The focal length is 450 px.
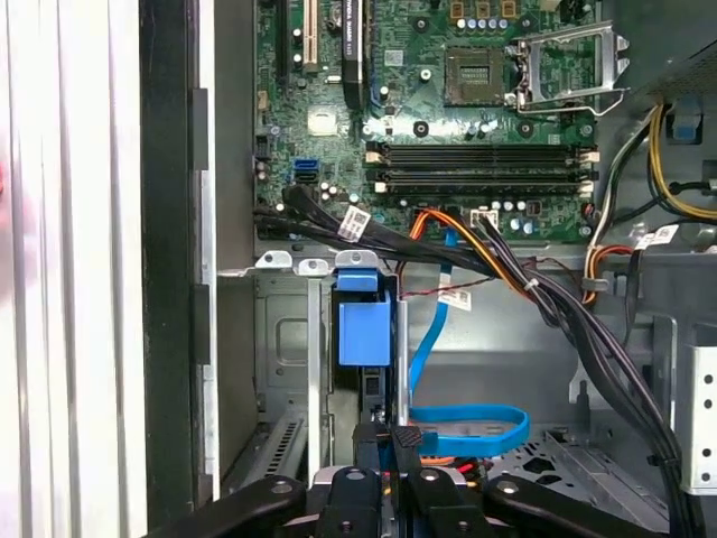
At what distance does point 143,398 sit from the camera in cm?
17.1

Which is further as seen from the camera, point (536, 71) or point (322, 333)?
point (536, 71)

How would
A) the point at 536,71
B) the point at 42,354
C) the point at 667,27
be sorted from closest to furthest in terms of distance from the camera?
the point at 667,27 → the point at 536,71 → the point at 42,354

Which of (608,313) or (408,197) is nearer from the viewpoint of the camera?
(608,313)

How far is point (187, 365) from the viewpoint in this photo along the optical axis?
0.17 metres

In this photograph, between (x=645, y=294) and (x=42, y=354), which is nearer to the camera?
(x=645, y=294)

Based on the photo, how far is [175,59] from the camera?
0.17m

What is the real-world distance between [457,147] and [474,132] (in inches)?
0.63

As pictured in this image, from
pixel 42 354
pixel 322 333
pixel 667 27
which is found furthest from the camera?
pixel 42 354

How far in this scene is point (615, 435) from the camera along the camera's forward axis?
297 mm

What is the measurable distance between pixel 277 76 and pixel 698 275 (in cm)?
28.4

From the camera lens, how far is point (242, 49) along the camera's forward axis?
0.29m

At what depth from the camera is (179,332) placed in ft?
0.56

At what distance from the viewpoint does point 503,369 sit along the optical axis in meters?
0.34

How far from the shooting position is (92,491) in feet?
1.17

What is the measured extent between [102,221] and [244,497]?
1.038 feet

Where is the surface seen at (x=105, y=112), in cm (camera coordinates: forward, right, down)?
(34.6, -19.7, -12.8)

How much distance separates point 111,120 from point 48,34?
0.275ft

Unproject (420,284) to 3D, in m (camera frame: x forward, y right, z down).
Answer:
(0.291, 0.042, 0.006)

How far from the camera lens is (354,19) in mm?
251

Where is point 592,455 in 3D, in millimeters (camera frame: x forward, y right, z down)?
(312, 167, 128)

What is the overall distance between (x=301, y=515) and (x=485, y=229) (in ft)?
0.73

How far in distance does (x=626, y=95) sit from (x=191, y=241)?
0.29 m
